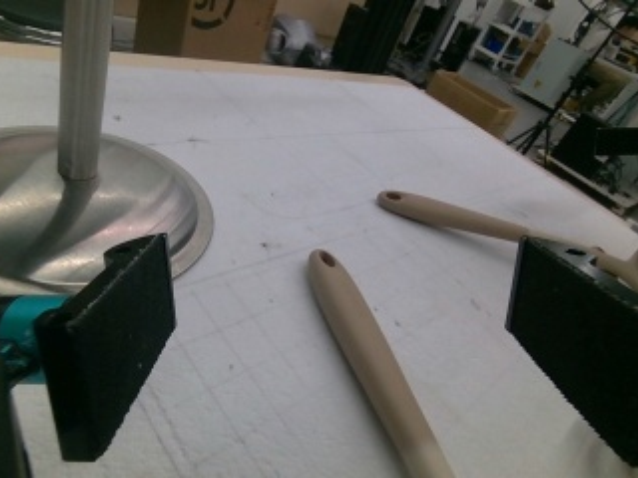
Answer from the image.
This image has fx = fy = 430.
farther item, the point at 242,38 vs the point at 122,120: point at 242,38
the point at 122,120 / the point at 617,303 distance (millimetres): 334
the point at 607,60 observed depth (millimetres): 3187
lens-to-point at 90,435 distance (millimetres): 62
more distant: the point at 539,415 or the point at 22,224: point at 539,415
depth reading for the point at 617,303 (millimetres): 71
